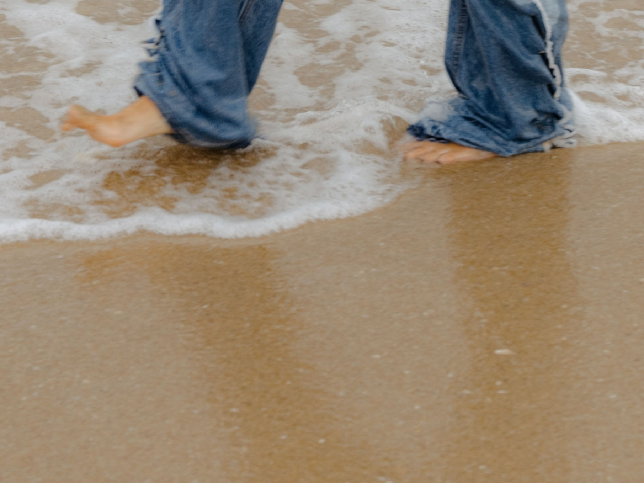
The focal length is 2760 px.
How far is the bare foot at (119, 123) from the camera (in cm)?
392.2
